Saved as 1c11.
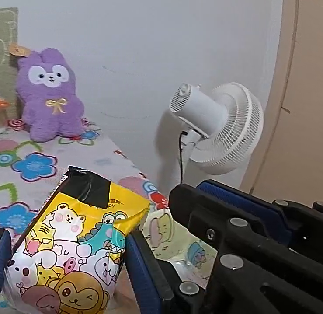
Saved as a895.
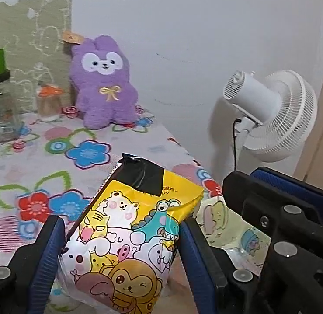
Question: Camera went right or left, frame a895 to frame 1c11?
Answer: right

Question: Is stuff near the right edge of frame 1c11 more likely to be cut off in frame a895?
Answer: yes

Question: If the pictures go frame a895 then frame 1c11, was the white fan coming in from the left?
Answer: no

